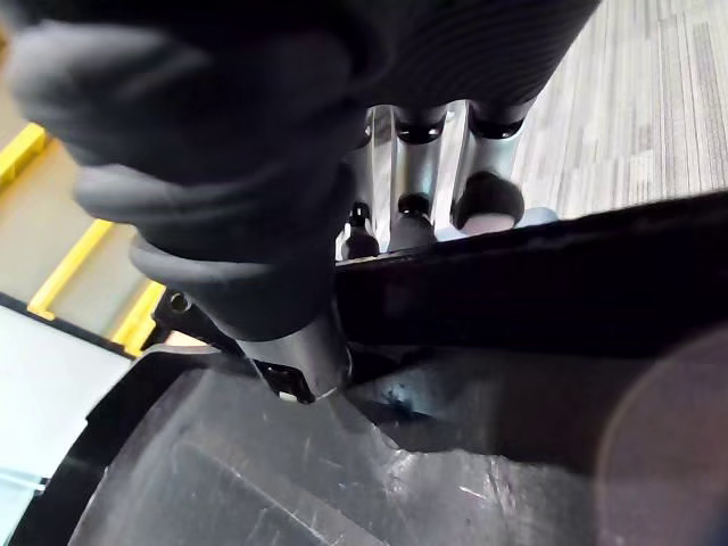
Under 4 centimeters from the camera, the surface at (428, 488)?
No
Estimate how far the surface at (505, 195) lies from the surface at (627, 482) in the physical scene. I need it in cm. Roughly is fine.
I'd say 9 centimeters.
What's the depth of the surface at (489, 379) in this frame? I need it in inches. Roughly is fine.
Its depth is about 4 inches.
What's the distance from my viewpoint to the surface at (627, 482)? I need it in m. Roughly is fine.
0.08 meters, roughly.
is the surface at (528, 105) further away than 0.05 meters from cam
Yes
